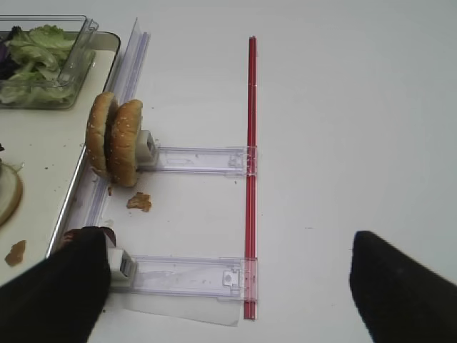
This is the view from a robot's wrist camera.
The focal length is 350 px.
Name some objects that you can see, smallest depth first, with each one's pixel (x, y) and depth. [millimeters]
red strip: [250, 311], 311 mm
brown food piece: [101, 118], 323 mm
clear plastic rail: [221, 279], 329 mm
brown food piece: [126, 129], 335 mm
brown food piece: [14, 257], 339 mm
brown food piece: [141, 201], 377 mm
clear plastic rail: [228, 161], 406 mm
metal tray: [47, 148], 416 mm
green lettuce: [40, 53], 452 mm
clear plastic container: [47, 67], 456 mm

